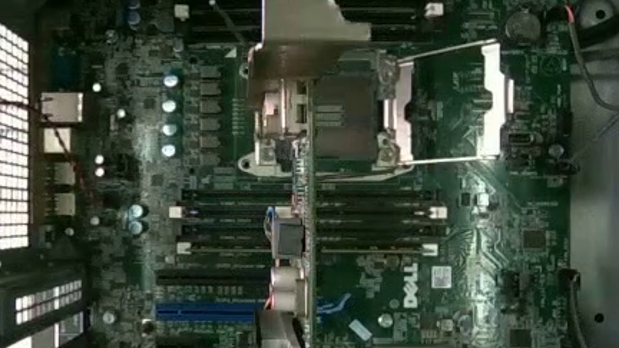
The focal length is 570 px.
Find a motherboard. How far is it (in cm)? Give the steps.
Position in the image: (436, 205)
Edge pixels: (48, 204), (568, 204)
Span in the image = 568 - 48 = 520 px
Actual span ≈ 30.4 cm
Distance = focal length × actual span / span in the image = 570 × 30.4 / 520 = 33.3 cm
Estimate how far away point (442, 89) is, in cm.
33.2
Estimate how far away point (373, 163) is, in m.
0.332
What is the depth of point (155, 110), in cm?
33.9
